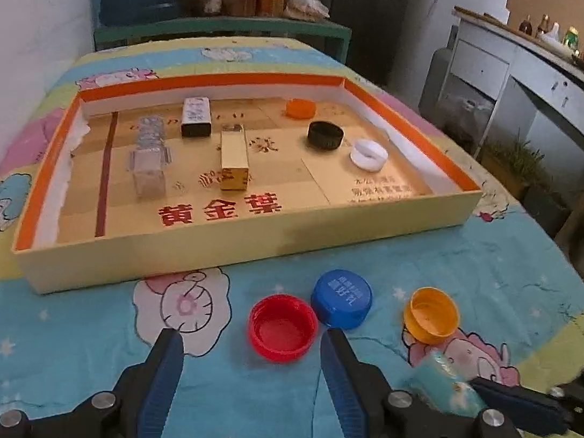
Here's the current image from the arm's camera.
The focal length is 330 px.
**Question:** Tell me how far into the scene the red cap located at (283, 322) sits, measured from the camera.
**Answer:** around 15.2 cm

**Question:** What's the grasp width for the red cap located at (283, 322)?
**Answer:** around 3.1 cm

